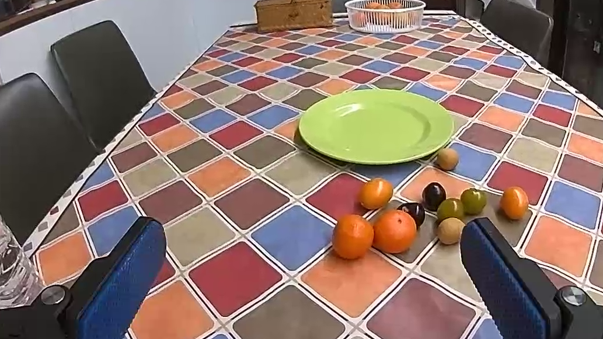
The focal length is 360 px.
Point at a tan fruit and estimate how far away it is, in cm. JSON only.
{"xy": [450, 231], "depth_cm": 29.5}
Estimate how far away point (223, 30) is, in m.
2.13
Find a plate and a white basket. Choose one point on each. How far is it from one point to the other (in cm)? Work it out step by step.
Plate: at (376, 126), depth ≈ 50.6 cm
White basket: at (384, 14), depth ≈ 100.0 cm
Gap in the image plane ≈ 33.6 cm
Depth gap = 100.0 - 50.6 = 49.4 cm
Straight-line distance = sqrt(gap in the image plane^2 + depth gap^2) = sqrt(33.6^2 + 49.4^2) = 59.7 cm
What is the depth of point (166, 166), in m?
0.46
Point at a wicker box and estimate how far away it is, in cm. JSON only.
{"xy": [294, 14], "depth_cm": 111.4}
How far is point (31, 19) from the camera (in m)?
0.79
